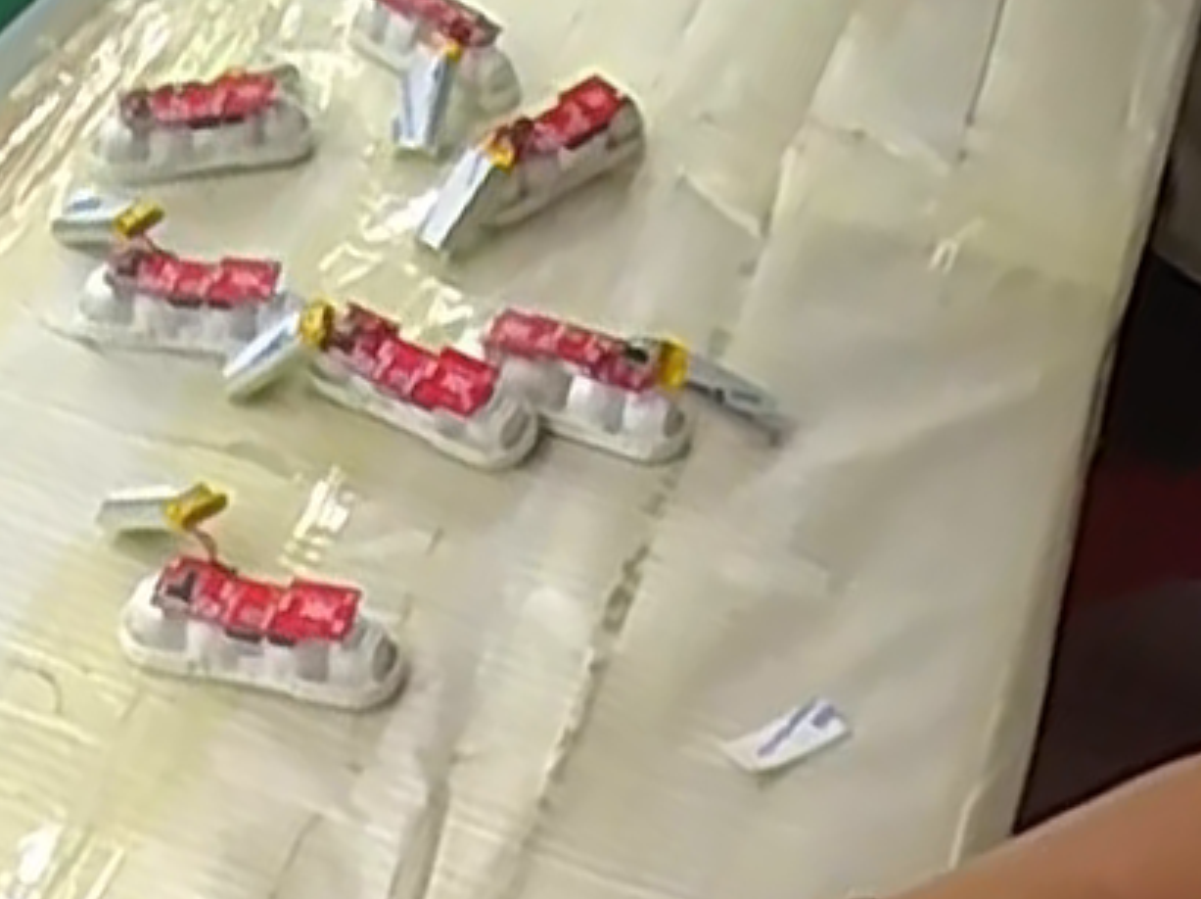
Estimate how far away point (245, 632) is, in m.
0.438
